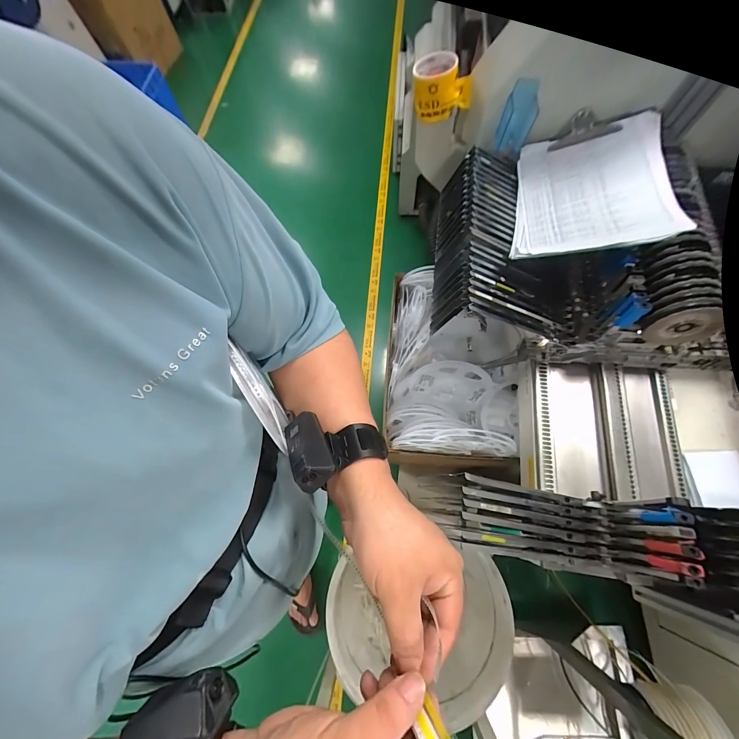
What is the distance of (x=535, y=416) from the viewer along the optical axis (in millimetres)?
629

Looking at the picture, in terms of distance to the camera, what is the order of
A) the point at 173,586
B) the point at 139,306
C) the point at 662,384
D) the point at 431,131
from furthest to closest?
the point at 431,131 > the point at 662,384 > the point at 173,586 > the point at 139,306

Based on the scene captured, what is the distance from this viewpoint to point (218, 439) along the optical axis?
228mm

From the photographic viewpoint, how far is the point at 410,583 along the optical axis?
0.222m

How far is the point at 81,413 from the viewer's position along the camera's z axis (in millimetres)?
167

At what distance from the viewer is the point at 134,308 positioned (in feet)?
0.571

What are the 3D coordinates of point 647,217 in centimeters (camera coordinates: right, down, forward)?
(42.6, -23.4, 49.2)

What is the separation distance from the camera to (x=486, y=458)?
0.758 meters

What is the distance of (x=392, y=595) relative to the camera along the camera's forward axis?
21.9 centimetres

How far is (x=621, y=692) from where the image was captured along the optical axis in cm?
74.1

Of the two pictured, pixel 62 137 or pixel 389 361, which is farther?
pixel 389 361

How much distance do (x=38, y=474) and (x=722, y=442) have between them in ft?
3.032

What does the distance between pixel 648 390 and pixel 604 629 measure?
932mm

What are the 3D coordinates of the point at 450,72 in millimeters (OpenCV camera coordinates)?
(144, -529, 572)

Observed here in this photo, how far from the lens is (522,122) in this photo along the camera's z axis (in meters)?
0.608

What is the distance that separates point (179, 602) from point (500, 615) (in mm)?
808

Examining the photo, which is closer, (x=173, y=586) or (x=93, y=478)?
(x=93, y=478)

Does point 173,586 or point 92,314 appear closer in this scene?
point 92,314

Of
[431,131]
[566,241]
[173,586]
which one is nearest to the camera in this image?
[173,586]

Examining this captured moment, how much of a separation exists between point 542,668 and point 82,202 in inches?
62.58

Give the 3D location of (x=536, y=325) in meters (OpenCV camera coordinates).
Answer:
(0.303, -0.080, 0.582)

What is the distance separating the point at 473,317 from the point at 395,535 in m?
0.410

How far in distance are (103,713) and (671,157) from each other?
3.267ft
